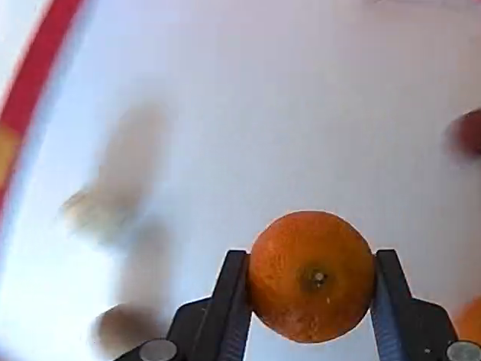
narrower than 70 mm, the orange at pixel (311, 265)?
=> yes
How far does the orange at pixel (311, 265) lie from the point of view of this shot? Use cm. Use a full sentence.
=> The z-distance from the camera to the orange at pixel (311, 265) is 10.2 cm.
